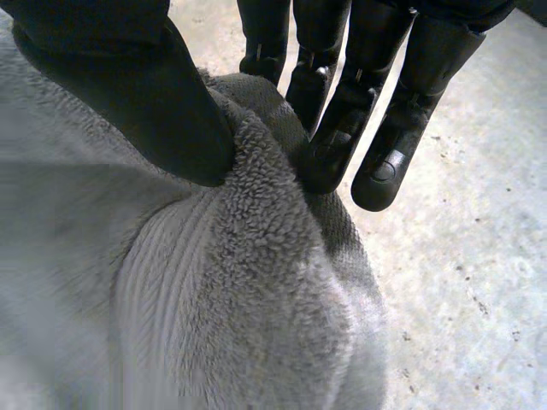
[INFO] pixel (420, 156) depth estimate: 80.3 cm
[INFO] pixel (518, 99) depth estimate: 93.0 cm
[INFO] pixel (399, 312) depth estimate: 62.7 cm
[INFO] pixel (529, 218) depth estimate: 76.3 cm
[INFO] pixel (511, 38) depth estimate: 104.6 cm
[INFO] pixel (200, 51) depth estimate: 79.3 cm
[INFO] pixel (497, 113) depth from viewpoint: 89.9 cm
